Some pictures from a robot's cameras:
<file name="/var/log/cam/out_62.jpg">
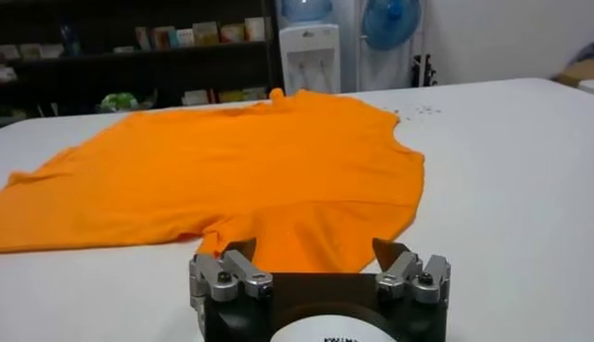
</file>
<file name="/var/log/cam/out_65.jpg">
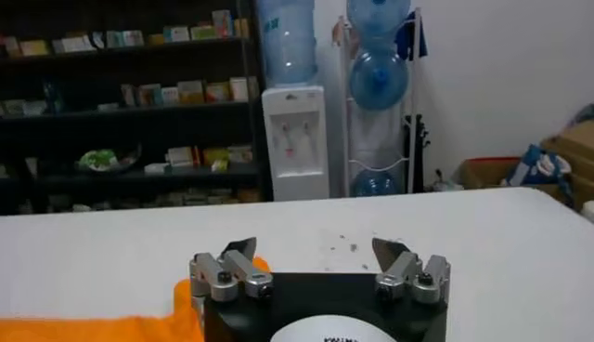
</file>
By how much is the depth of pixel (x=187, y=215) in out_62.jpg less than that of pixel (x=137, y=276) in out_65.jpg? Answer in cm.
10.1

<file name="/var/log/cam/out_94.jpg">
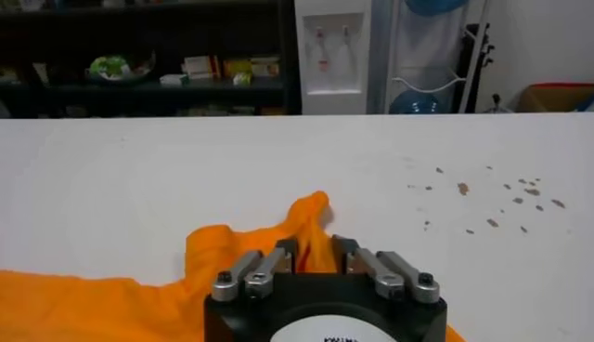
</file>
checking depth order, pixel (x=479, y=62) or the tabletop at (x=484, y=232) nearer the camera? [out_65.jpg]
tabletop at (x=484, y=232)

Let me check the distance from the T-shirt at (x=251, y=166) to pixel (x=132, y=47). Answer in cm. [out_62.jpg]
192.5

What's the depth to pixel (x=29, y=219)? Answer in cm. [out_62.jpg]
33.5

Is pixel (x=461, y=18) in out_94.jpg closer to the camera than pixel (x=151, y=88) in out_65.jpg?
Yes

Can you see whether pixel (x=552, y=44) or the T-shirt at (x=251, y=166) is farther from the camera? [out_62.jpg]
pixel (x=552, y=44)

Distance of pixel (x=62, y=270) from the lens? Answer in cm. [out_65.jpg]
43.8

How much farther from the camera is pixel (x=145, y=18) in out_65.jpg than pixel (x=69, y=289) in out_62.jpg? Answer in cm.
142.2

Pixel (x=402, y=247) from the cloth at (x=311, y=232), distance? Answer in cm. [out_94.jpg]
7.0

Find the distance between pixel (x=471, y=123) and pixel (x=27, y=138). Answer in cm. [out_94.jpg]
59.1

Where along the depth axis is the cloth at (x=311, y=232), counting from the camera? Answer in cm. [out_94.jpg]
24.7

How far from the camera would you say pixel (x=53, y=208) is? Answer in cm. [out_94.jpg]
29.3

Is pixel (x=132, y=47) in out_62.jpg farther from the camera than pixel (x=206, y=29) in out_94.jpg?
Yes

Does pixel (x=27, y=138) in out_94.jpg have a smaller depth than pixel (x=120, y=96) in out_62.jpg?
Yes

